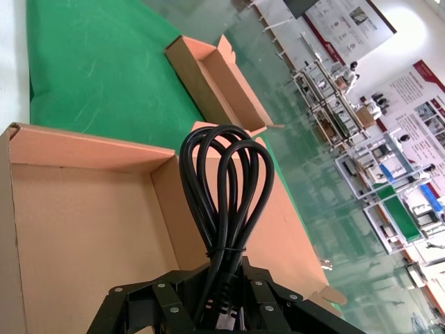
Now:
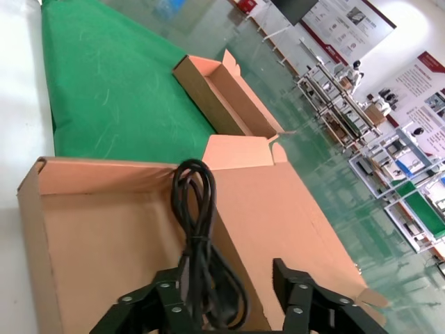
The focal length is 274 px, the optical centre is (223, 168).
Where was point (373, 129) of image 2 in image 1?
[362, 131]
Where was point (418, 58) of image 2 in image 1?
[414, 65]
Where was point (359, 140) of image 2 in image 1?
[347, 140]
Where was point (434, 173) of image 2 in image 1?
[414, 180]
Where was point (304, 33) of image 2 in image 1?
[306, 28]
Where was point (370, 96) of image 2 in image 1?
[363, 98]
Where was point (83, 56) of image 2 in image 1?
[70, 23]
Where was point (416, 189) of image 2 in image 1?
[395, 194]
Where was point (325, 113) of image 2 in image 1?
[317, 111]
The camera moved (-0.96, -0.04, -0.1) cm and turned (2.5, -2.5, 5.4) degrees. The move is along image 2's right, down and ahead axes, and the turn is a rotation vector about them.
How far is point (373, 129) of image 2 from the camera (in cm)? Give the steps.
In image 1: (362, 131)
Lens distortion: small
With the camera's turn undone = (362, 131) rotated by (-2.5, 2.5, -5.4) degrees = (373, 129)
Parallax in x = 373 − 373 = 0 px, too small to triangulate
Estimated depth ≈ 487.1 cm
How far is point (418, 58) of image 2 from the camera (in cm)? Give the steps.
In image 1: (414, 65)
Lens distortion: small
With the camera's turn undone = (414, 65) rotated by (-2.5, 2.5, -5.4) degrees = (419, 57)
Parallax in x = 419 − 418 = 1 px, too small to triangulate
Estimated depth ≈ 523.0 cm
